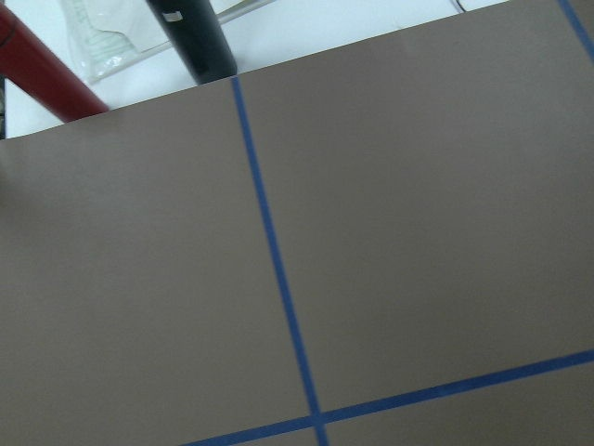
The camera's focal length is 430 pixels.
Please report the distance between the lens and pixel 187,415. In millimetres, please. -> Depth: 414mm.
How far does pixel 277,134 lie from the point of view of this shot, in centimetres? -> Pixel 277,134 sits about 49.1cm away.
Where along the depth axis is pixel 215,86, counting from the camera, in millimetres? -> 522mm or so.
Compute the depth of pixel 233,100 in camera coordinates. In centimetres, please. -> Approximately 51.3cm.
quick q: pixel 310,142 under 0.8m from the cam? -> yes
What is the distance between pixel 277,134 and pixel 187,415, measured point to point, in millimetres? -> I get 308mm.
